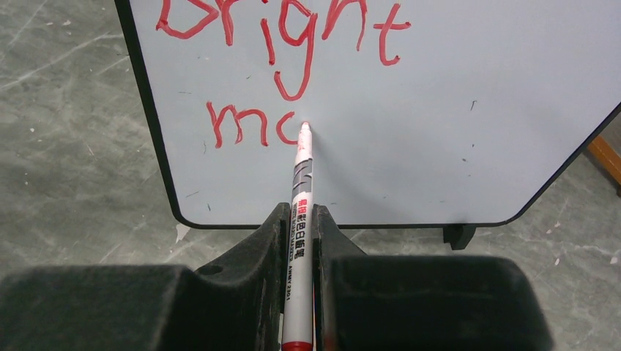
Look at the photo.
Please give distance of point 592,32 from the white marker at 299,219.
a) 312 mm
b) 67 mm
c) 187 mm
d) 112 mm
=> c) 187 mm
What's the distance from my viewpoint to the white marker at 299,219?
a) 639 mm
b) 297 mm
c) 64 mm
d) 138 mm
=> d) 138 mm
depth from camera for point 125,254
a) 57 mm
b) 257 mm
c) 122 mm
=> b) 257 mm
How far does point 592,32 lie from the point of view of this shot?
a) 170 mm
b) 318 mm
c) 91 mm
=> a) 170 mm
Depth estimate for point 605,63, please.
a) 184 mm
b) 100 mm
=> a) 184 mm
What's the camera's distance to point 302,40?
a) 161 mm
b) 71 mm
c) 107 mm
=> a) 161 mm
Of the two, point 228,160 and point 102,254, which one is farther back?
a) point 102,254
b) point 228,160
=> a) point 102,254
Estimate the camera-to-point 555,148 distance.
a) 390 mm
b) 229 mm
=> b) 229 mm
